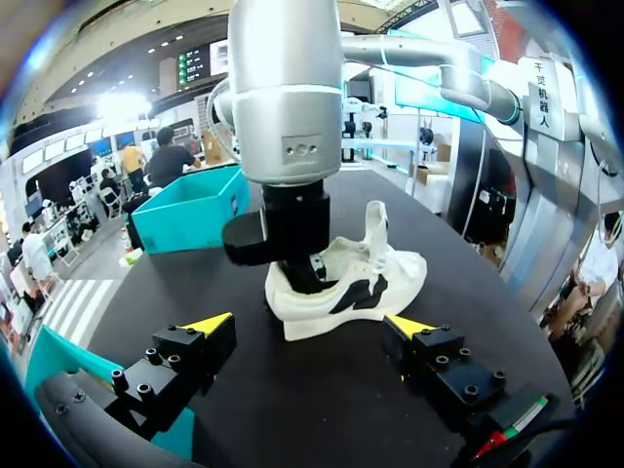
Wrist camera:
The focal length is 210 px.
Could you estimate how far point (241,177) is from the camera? 663 millimetres
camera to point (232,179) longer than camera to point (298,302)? Yes
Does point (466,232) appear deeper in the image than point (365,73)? No
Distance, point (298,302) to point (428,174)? 2131 millimetres
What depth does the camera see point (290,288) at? 254 millimetres
